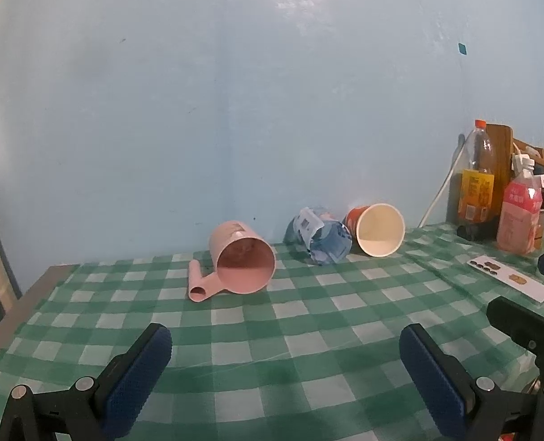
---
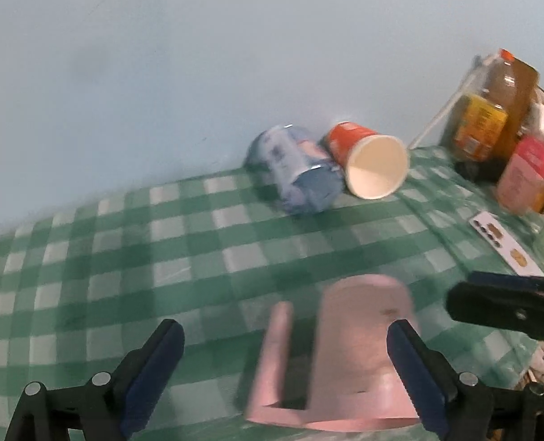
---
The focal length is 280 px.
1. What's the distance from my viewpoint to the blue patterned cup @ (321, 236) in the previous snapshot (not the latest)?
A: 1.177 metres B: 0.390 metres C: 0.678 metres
B
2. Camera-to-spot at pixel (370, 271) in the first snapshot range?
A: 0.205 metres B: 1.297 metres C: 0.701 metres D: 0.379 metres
D
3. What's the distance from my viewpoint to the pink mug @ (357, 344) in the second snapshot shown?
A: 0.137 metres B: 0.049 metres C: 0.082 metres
A
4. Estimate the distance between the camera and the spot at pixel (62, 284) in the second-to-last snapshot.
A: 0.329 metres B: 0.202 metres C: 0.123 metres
A
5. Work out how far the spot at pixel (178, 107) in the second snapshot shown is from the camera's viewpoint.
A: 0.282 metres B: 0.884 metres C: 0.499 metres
A
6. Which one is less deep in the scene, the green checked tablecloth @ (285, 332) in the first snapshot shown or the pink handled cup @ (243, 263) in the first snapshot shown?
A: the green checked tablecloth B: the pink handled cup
A
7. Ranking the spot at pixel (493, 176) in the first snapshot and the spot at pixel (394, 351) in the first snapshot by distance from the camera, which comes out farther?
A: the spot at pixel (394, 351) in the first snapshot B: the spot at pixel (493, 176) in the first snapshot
B
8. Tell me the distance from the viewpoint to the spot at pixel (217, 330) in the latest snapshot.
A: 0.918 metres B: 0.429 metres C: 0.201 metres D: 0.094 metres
C
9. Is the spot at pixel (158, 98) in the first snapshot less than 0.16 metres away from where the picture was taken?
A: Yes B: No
B
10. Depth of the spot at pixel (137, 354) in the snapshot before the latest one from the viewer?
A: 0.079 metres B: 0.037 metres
A
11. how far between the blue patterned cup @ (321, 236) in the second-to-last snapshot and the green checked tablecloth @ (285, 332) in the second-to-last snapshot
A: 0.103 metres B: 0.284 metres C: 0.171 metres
C
